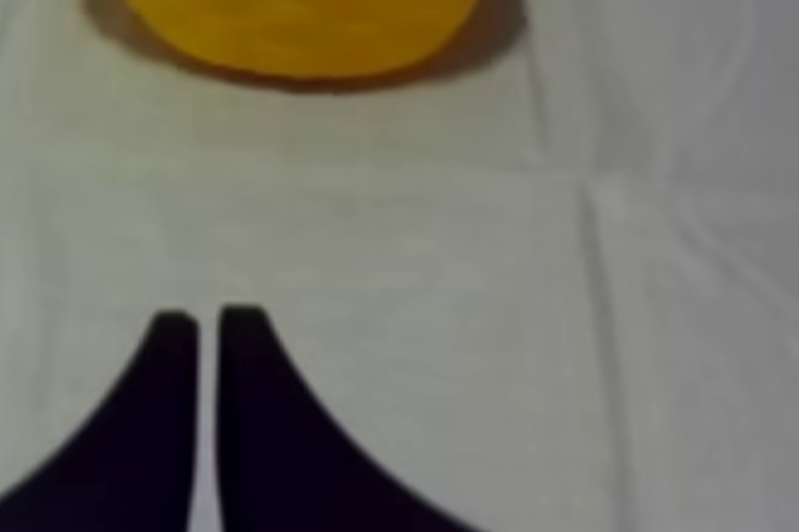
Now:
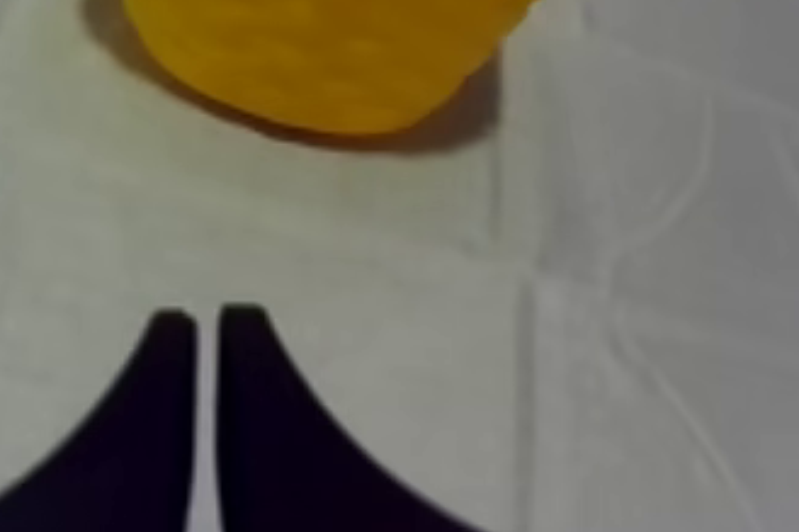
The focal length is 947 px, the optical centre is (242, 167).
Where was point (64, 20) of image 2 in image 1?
[68, 21]
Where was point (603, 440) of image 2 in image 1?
[688, 337]
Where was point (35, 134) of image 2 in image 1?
[57, 141]
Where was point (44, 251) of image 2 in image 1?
[85, 256]
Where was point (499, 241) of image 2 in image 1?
[546, 151]
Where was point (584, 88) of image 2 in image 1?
out of view
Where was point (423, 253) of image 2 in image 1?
[470, 179]
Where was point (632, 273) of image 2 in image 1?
[691, 156]
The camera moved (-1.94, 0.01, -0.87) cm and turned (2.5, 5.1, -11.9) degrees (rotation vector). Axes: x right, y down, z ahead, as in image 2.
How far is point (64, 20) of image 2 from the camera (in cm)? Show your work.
Same point in image 1: (68, 21)
Lens distortion: small
With the camera's turn undone = (68, 21) rotated by (-2.5, -5.1, 11.9) degrees = (12, 19)
Shift in x = 12 - 64 = -52 px
Pixels from centre = 12 - 242 = -230 px
Depth = (focal length × move right - pixels from centre × move ahead) / shift = (947 × (-1.94) - (-230) × (-0.87)) / (-52) = (-1837.18 - 200.1) / (-52) = -2037.28 / (-52) = 39.2 cm
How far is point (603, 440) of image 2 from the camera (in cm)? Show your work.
Same point in image 1: (688, 337)
Lens distortion: too large to triangulate
Depth ≈ 30.6 cm
